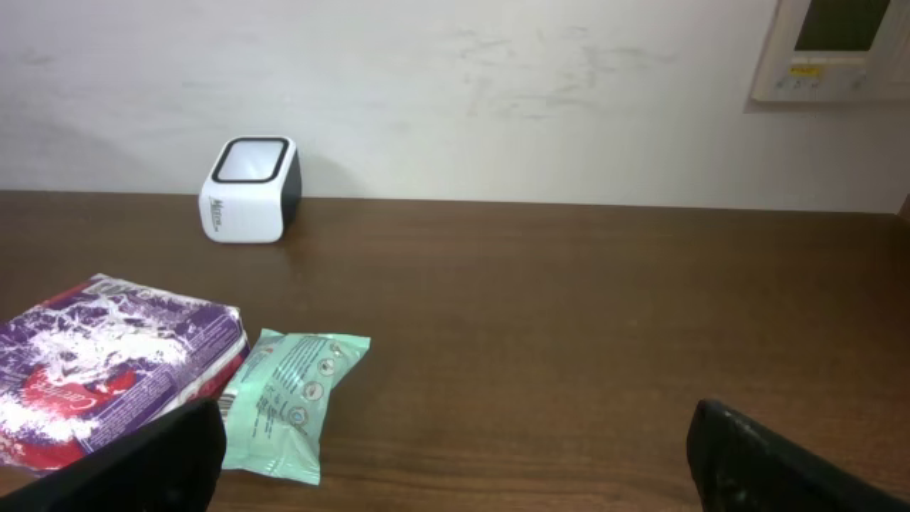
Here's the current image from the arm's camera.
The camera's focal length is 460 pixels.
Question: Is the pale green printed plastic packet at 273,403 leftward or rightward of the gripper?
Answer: Left.

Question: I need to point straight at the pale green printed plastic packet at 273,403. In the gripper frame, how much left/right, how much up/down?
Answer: 10.1 centimetres to the left; 11.4 centimetres down.

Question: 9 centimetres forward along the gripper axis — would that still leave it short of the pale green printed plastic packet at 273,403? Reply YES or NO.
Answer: YES.

